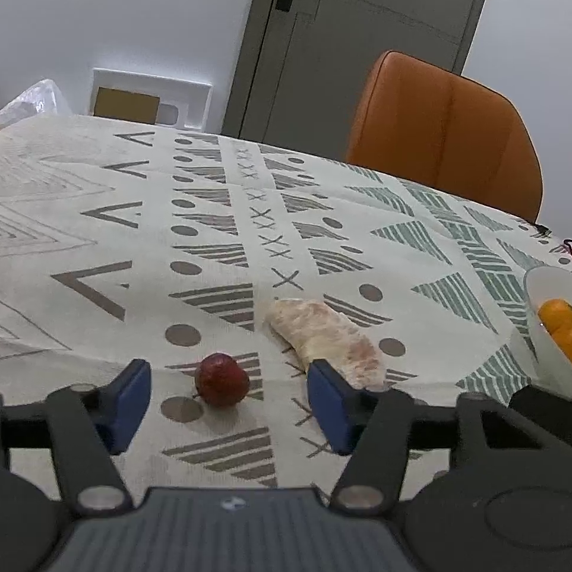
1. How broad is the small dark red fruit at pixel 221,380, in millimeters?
Approx. 22 mm
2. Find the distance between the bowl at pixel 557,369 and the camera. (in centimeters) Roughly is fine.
Approx. 23 cm
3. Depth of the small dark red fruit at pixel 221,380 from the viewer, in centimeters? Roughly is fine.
Approx. 19 cm
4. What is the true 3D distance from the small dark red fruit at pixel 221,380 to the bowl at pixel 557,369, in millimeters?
Approx. 225 mm
